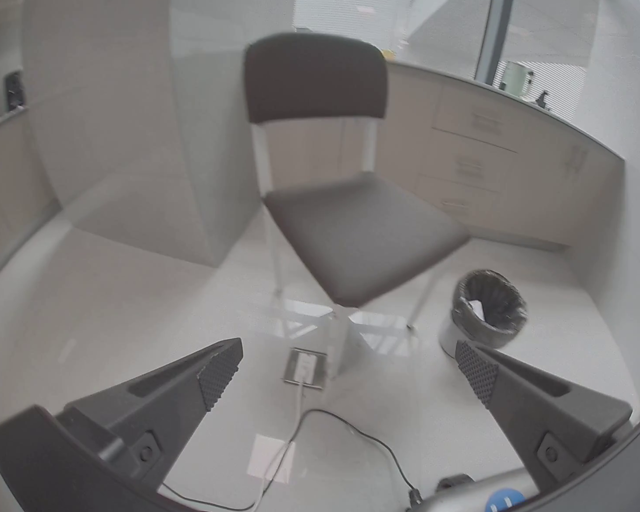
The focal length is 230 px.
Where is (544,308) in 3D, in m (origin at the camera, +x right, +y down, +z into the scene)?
(1.037, 0.280, 0.753)

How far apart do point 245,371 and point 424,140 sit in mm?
1091

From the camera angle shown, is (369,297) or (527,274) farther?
(527,274)

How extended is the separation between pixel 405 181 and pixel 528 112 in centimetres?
61.9

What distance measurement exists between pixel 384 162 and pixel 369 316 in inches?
26.25

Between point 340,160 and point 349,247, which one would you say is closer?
point 349,247

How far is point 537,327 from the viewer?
27.71 inches

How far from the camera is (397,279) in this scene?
38.2 cm

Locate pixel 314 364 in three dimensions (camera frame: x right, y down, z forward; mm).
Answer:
(-24, 353, 708)

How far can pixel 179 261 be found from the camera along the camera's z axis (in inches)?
42.72

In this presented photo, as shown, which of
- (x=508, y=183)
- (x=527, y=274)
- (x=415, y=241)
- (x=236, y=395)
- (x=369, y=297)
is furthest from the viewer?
(x=527, y=274)

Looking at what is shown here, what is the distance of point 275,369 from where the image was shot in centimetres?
69.6

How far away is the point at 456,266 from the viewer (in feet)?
3.40

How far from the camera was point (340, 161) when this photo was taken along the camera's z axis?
3.365ft

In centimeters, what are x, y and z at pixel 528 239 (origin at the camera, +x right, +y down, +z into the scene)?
(106.0, -6.3, 87.5)

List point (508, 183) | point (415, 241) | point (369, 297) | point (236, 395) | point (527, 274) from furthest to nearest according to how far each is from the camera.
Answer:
point (527, 274), point (508, 183), point (236, 395), point (415, 241), point (369, 297)

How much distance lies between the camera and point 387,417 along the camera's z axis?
553mm

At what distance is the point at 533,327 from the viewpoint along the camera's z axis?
28.08 inches

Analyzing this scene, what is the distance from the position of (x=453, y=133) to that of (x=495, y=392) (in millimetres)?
994

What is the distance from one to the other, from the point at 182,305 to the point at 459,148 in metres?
1.35

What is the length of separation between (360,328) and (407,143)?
0.78m

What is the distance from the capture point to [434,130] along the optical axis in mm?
766

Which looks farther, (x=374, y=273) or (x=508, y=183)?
(x=508, y=183)
